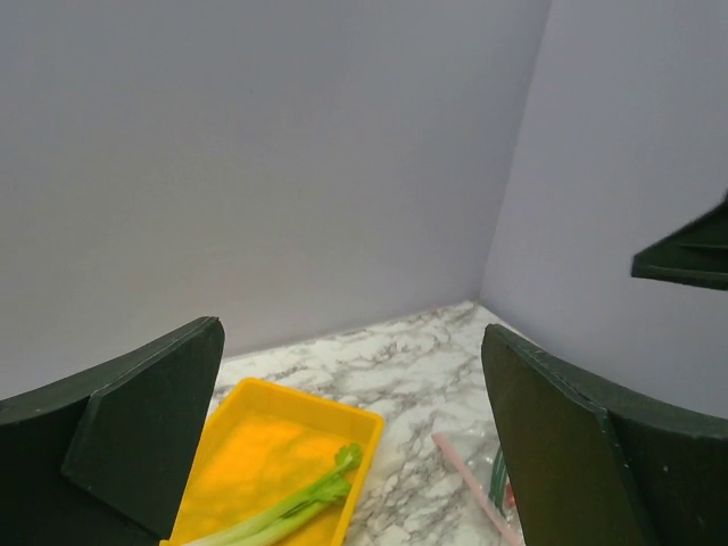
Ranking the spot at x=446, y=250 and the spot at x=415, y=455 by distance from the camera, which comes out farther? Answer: The spot at x=446, y=250, I'd say.
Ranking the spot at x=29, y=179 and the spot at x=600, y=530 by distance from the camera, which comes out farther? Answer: The spot at x=29, y=179, I'd say.
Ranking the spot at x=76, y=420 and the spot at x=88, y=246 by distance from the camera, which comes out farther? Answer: The spot at x=88, y=246, I'd say.
